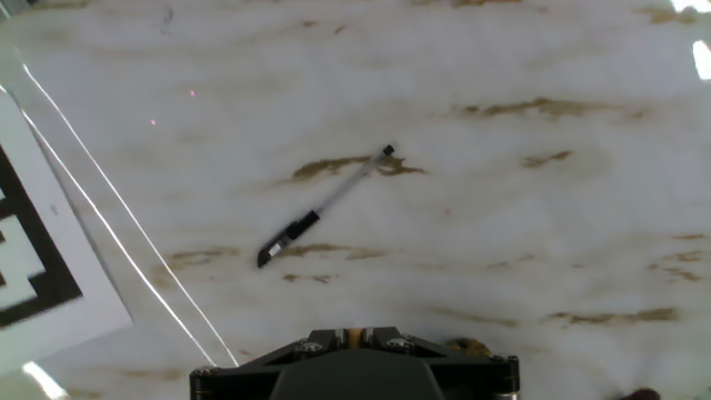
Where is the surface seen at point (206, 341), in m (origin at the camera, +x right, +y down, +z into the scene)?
(-0.133, 0.116, 0.434)

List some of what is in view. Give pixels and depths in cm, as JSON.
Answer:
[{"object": "pen", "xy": [323, 208], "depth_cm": 42.1}]

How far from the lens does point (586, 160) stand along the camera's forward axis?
1.415ft

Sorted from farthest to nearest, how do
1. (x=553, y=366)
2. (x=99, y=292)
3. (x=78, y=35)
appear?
1. (x=553, y=366)
2. (x=99, y=292)
3. (x=78, y=35)

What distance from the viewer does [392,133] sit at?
1.360 ft

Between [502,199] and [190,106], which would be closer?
[190,106]

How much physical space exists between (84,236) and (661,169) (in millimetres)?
489

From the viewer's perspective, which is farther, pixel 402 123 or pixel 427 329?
pixel 427 329

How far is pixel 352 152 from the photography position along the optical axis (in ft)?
1.361

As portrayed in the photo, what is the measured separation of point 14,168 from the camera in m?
0.394

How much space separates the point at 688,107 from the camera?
1.410 feet

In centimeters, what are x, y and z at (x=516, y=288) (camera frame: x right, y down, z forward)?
(13.9, 7.2, 44.8)

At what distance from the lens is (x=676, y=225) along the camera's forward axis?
0.449m

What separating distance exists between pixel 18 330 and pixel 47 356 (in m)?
0.032

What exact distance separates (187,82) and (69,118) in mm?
95

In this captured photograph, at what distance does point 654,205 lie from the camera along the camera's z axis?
44.4 centimetres

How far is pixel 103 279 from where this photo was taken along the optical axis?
41.6 centimetres

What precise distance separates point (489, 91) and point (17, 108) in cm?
37.3
